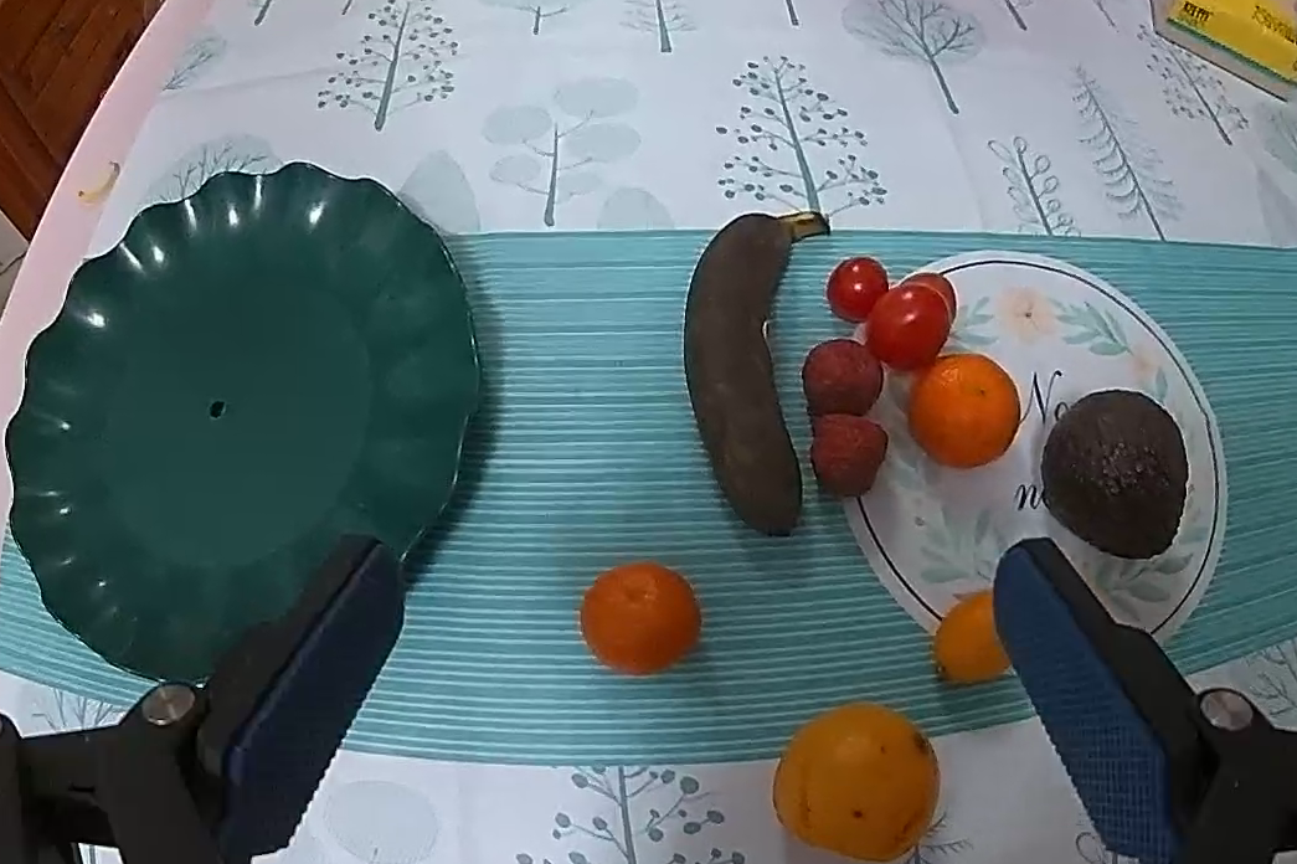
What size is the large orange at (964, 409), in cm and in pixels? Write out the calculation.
Actual size ≈ 4.4 cm
Opposite edges: (964, 354), (964, 467)
Apparent size = 467 - 354 = 113 px
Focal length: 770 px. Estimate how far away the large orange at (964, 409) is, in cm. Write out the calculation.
Distance from the camera = focal length * actual size / apparent size = 770 * 4.4 / 113 = 30.0 cm
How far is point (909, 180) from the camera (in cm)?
37.6
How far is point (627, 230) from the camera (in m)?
0.349
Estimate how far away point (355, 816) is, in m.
0.216
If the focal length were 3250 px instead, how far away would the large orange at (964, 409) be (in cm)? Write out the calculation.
Distance from the camera = focal length * actual size / apparent size = 3250 * 4.4 / 113 = 126.5 cm
